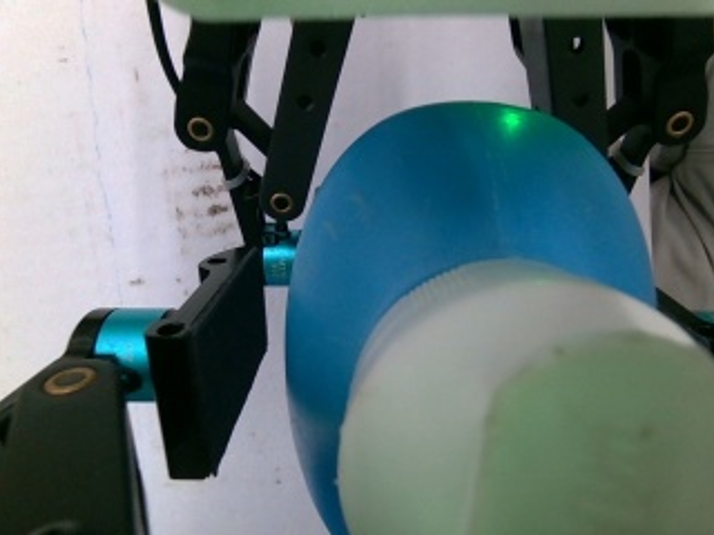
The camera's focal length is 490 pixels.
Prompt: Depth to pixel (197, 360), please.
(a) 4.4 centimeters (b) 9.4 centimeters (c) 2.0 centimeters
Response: (b)

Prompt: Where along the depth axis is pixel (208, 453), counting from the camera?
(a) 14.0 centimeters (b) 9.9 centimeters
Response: (b)

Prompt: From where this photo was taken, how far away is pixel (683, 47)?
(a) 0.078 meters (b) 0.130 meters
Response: (a)

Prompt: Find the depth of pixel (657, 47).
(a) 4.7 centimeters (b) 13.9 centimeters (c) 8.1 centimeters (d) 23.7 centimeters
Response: (c)

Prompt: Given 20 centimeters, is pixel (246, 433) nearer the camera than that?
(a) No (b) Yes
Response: (a)

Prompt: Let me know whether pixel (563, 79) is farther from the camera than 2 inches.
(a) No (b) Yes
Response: (b)

